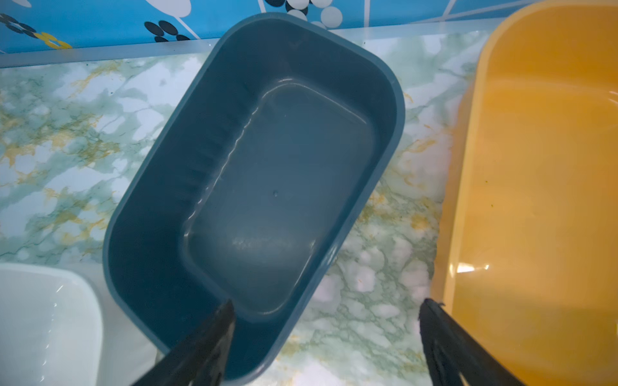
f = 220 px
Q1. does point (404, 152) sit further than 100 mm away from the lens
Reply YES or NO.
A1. YES

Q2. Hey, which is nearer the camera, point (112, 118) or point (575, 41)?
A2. Point (575, 41)

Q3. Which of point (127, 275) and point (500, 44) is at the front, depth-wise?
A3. Point (500, 44)

